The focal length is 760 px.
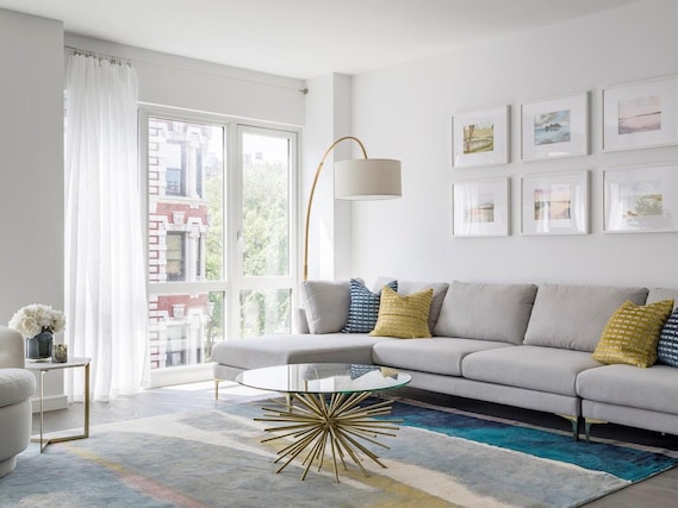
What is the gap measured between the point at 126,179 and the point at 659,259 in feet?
12.7

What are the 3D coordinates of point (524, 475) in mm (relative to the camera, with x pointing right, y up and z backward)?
(889, -1059, -3614)

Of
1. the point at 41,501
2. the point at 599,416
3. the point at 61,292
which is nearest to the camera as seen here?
the point at 41,501

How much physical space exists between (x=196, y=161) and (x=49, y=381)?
224cm

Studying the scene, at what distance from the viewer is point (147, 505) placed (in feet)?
10.6

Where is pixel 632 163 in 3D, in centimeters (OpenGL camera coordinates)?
(194, 60, -501)

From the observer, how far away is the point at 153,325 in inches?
247

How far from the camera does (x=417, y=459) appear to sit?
389 centimetres

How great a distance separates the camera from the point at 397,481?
354 centimetres

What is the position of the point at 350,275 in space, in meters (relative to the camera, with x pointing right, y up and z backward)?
(0.11, -0.20, -6.97)

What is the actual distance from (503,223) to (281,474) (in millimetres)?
2908

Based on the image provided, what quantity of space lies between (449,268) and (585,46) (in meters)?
1.98

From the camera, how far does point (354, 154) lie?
700 cm

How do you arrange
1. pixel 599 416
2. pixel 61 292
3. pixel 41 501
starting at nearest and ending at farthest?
pixel 41 501 < pixel 599 416 < pixel 61 292

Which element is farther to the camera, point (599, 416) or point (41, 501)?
point (599, 416)

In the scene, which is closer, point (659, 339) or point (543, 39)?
point (659, 339)

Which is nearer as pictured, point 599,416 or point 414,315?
point 599,416

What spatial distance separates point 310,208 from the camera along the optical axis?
685cm

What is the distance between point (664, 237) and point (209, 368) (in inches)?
150

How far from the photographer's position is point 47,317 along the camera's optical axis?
4.30 m

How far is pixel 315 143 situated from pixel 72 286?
2.63 meters

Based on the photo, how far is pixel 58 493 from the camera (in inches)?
134

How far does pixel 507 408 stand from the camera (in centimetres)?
524
